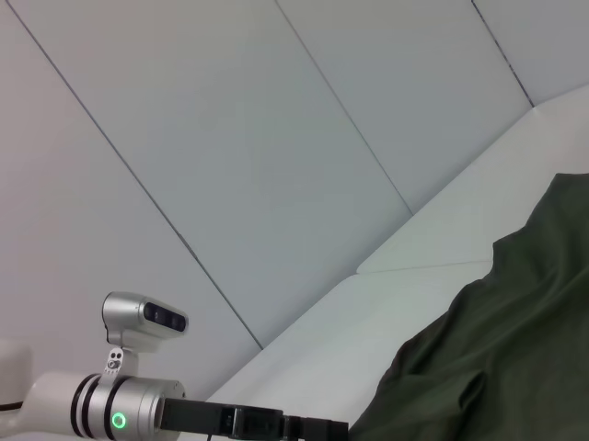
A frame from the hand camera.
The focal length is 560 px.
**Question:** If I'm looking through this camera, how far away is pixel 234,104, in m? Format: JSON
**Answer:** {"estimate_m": 0.963}

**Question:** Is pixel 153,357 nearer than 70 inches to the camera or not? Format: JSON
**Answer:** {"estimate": true}

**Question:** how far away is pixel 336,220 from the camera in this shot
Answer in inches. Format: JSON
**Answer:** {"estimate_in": 40.3}

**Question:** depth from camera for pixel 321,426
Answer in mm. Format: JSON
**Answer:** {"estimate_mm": 467}

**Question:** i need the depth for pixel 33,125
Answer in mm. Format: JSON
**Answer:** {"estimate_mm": 836}

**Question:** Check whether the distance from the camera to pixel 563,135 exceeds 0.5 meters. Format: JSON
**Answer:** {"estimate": true}

